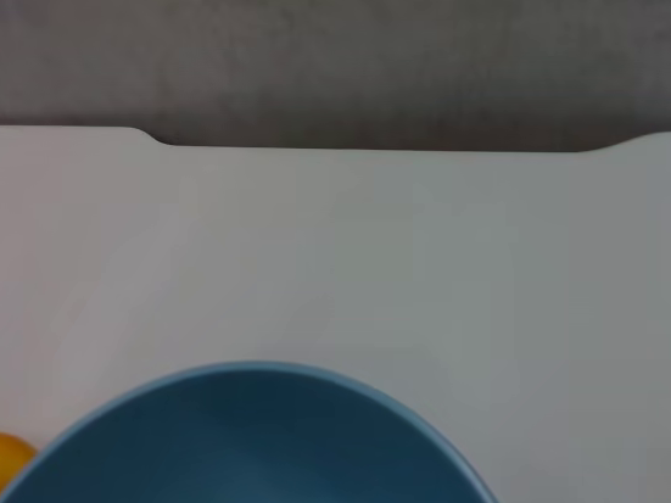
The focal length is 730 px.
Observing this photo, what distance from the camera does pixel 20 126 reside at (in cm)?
69.2

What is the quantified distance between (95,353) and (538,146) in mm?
339

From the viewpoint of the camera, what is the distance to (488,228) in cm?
46.1

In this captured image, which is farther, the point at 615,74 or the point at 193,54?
the point at 193,54

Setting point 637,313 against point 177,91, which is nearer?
point 637,313

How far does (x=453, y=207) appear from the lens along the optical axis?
48.3 centimetres

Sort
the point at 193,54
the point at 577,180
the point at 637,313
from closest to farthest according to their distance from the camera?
the point at 637,313 < the point at 577,180 < the point at 193,54

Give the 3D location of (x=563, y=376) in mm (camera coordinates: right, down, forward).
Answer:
(112, 62, 364)

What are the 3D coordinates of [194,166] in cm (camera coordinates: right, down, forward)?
(-11.2, -6.7, 58.6)

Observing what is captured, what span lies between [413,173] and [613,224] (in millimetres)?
142

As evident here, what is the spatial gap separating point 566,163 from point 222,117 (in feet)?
0.917

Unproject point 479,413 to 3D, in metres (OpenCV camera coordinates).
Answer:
(0.070, 0.079, 0.357)

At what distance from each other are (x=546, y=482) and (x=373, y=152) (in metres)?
0.297

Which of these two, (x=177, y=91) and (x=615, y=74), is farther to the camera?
(x=177, y=91)

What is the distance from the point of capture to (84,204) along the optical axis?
1.885 feet

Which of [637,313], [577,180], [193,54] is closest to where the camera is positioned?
[637,313]

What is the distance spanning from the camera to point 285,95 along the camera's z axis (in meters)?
0.577

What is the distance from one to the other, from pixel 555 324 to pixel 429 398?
8.1 cm

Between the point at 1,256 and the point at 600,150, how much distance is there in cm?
42.9

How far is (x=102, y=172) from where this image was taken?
1.985ft

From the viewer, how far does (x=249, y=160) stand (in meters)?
0.577

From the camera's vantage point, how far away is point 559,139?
0.535 m

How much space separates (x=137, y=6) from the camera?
1.836ft
